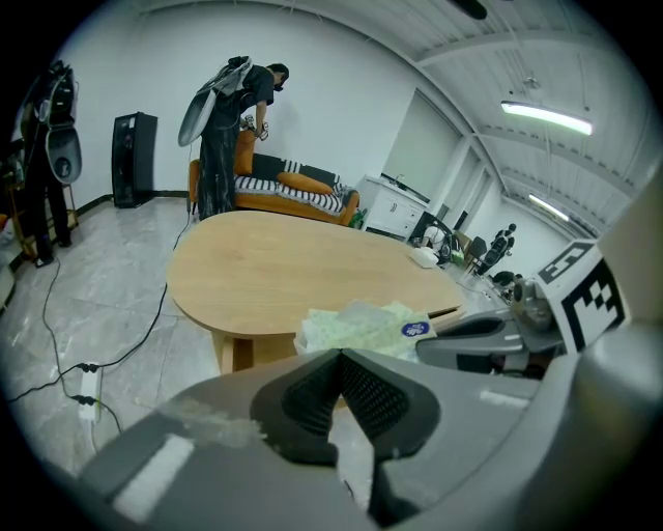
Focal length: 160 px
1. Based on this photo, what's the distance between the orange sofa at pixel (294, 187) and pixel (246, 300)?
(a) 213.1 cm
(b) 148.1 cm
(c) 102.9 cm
b
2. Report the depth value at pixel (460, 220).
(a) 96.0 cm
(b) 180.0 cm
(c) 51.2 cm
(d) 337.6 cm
d
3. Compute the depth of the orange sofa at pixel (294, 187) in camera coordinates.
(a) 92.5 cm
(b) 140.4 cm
b
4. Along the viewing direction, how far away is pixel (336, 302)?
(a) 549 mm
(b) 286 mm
b
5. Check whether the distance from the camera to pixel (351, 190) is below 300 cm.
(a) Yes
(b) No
a
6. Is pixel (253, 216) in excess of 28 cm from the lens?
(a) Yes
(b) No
a
